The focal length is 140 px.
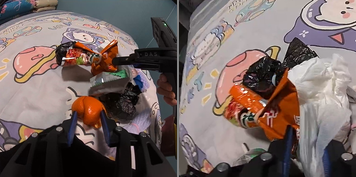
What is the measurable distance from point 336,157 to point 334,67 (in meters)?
0.074

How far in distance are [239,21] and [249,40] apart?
164mm

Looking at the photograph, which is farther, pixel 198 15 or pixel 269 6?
pixel 198 15

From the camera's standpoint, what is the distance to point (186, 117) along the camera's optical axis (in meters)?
0.354

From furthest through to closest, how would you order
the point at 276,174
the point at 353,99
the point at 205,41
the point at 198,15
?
the point at 198,15 → the point at 205,41 → the point at 353,99 → the point at 276,174

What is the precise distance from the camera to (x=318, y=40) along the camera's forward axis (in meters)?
0.233

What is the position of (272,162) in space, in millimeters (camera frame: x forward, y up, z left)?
(72, -40, -1)

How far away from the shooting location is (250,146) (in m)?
0.206

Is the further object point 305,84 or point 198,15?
point 198,15

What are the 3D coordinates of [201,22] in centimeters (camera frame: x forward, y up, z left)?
(85.3, 43.8, 48.4)

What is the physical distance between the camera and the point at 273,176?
64 millimetres

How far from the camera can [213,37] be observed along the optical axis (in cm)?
52.7

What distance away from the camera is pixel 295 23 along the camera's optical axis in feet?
0.959

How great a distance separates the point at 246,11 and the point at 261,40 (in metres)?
0.242

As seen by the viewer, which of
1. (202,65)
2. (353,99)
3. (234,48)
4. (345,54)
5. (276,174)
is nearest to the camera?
(276,174)

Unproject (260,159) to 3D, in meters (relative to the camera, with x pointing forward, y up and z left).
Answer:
(0.073, -0.038, 0.006)

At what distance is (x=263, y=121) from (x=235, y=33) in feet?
1.213

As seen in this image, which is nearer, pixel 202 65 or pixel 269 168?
pixel 269 168

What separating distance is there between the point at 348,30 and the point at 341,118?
191mm

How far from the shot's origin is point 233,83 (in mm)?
300

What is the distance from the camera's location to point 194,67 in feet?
1.585

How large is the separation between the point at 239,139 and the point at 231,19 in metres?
0.477

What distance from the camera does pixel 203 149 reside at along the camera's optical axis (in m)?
0.266
